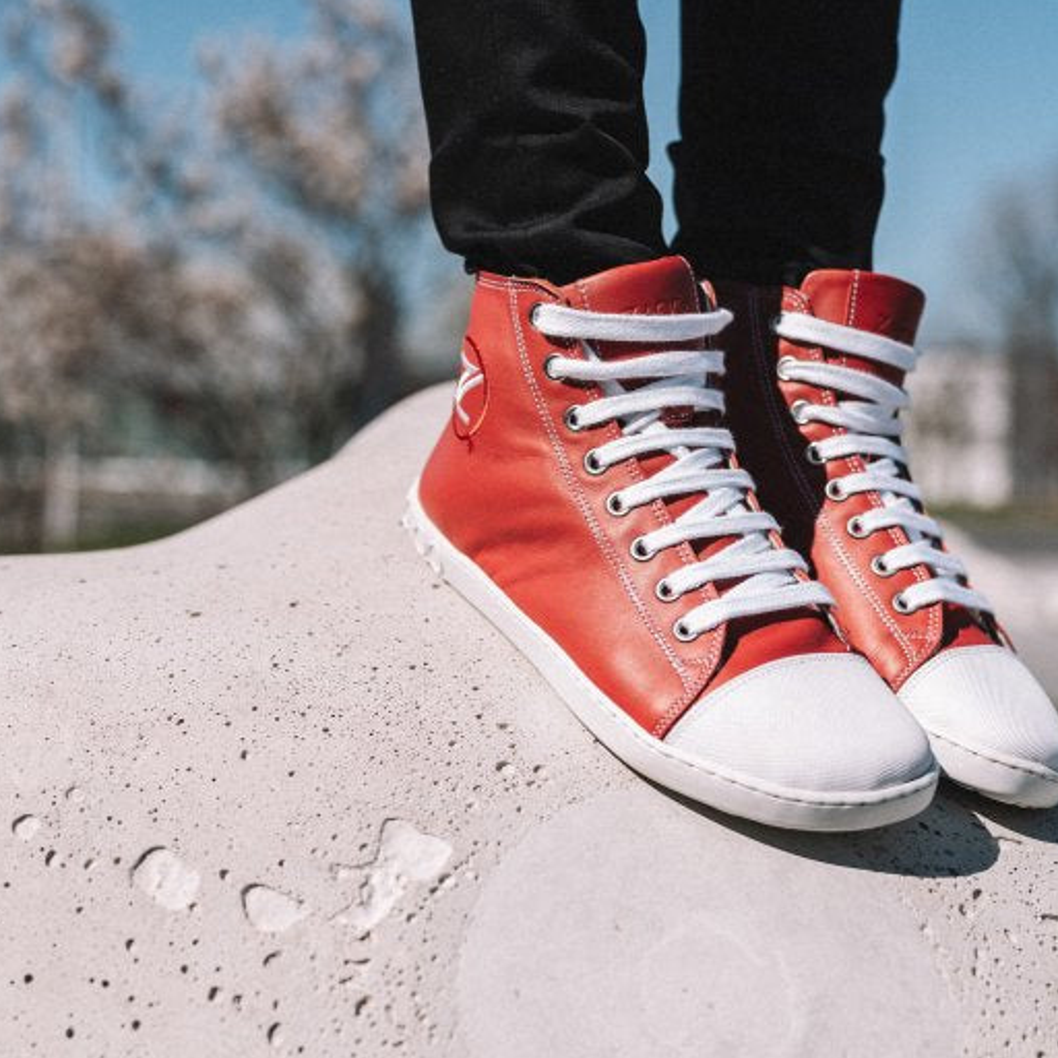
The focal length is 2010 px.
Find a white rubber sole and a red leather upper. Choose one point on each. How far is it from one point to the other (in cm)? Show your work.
White rubber sole: pixel (647, 744), depth: about 79.5 cm
Red leather upper: pixel (563, 511), depth: about 84.1 cm
Offset across the image: about 9.7 cm
Depth offset = 84.1 - 79.5 = 4.6 cm
Total distance = sqrt(offset across the image^2 + depth offset^2) = sqrt(9.7^2 + 4.6^2) = 10.7 cm
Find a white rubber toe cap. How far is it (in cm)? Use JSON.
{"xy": [808, 730], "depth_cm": 76.4}
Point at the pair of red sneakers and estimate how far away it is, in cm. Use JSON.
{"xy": [730, 544], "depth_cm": 82.2}
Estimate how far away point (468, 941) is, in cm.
75.3
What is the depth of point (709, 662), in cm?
79.1
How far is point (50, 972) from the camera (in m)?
0.733
